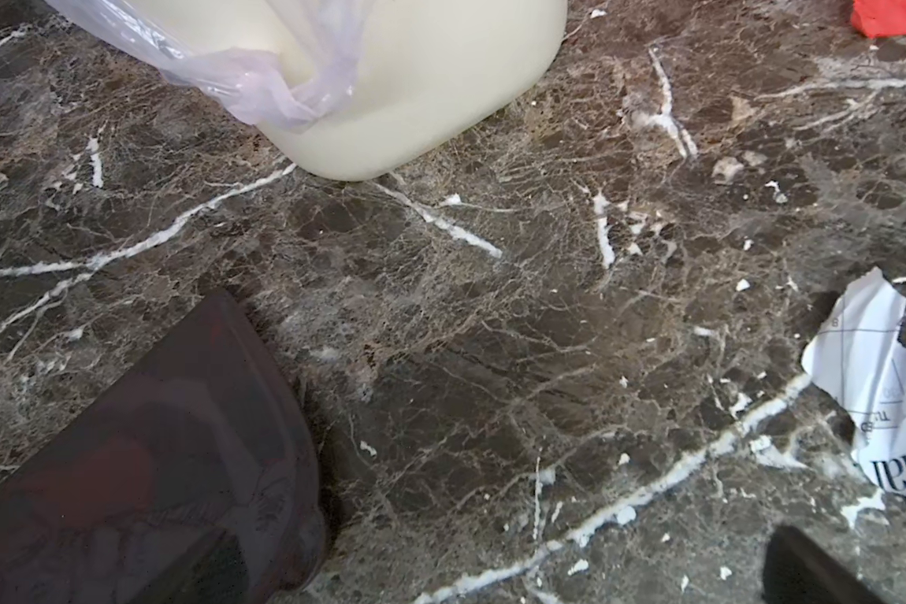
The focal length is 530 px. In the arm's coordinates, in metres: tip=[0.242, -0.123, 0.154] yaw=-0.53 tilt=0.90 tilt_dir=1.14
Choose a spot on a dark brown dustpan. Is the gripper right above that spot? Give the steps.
Dark brown dustpan: pixel (184, 464)
Spot straight below the gripper: (538, 532)
Gap right in the image ≈ -0.172 m
Gap up in the image ≈ 0.029 m
Image right, in the arm's axes = (cos(yaw), sin(yaw)) = (cos(-0.53), sin(-0.53)) = (0.863, -0.506)
Image up, in the arm's axes = (-sin(yaw), cos(yaw)) = (0.506, 0.863)
Move = gap right × image right + gap up × image up = -0.172 × (0.863, -0.506) + 0.029 × (0.506, 0.863) = (-0.134, 0.112) m
Goal = tip + move = (0.242, -0.123) + (-0.134, 0.112) = (0.108, -0.011) m
Length of the move = √((-0.134)² + 0.112²) = 0.175 m
Lined up (within 0.02 m)? 0.175 ≥ 0.02, so no
